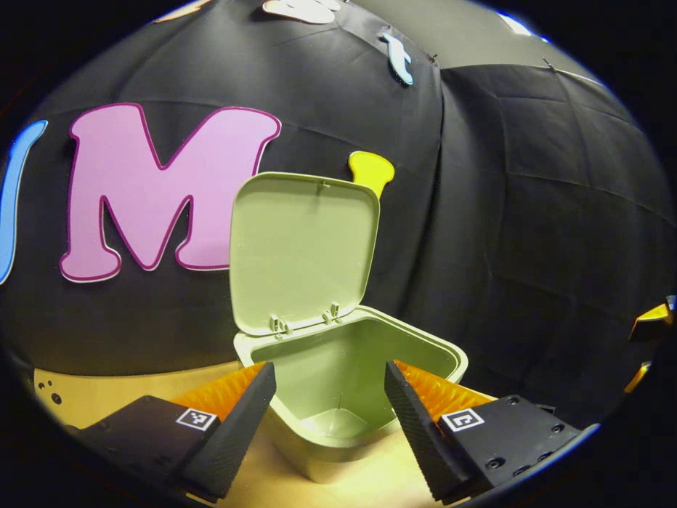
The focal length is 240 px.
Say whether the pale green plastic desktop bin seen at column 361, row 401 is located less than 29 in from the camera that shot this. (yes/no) yes
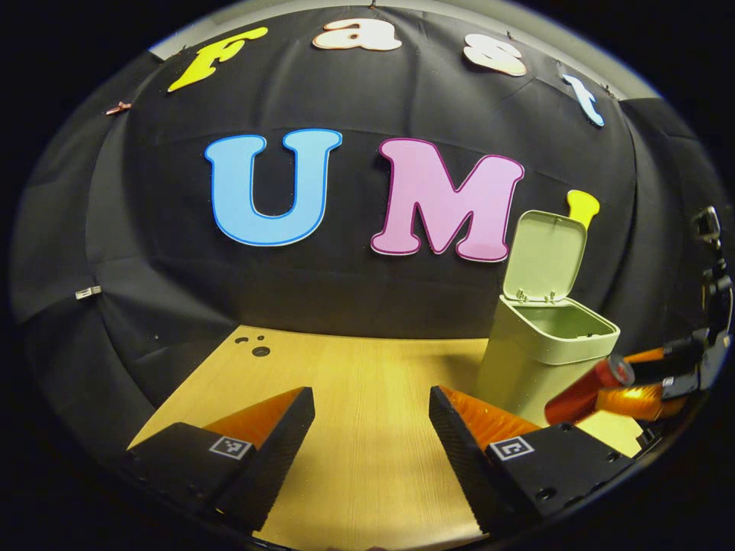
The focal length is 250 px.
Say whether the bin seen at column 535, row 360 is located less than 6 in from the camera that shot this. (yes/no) no
